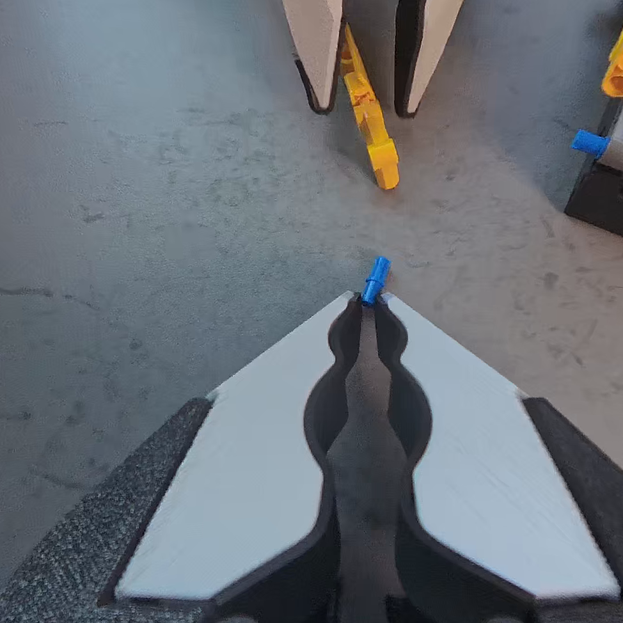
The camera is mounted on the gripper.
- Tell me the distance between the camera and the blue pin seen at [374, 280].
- 152 millimeters
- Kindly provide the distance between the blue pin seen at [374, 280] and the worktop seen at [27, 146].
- 124 millimeters
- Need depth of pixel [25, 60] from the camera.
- 198 millimeters
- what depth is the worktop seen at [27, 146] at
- 188 millimeters
